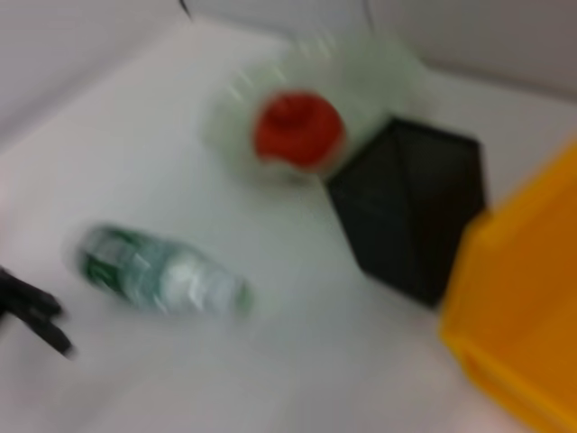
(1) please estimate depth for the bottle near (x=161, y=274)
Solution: 41.1 cm
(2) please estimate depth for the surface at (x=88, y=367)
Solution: 43.9 cm
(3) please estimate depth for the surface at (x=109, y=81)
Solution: 76.7 cm
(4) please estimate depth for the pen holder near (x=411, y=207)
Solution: 31.6 cm
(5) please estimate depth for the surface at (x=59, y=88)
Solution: 80.3 cm
